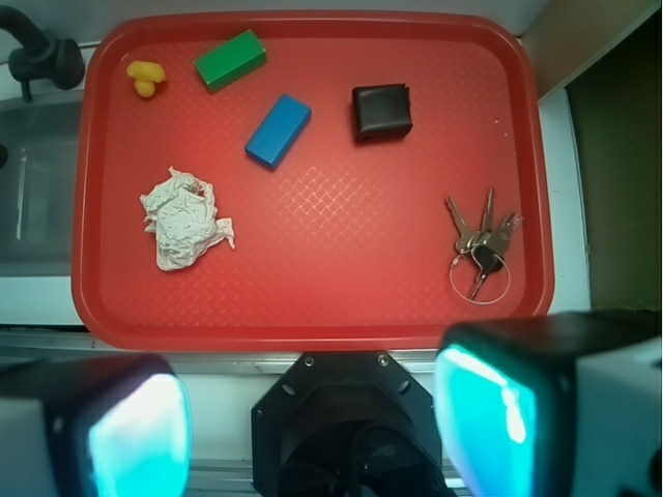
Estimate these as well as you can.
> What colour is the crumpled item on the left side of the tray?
The crumpled item is white.
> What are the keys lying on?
A red plastic tray
> What's the distance from my viewpoint to the green block at (x=230, y=58)? Give it in millimetres. Digits only.
293
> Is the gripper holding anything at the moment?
No, there is nothing between the gripper's fingers.
> At what distance from the camera does the point at (x=81, y=135) appear? Give it in millimetres. Digits only.
288
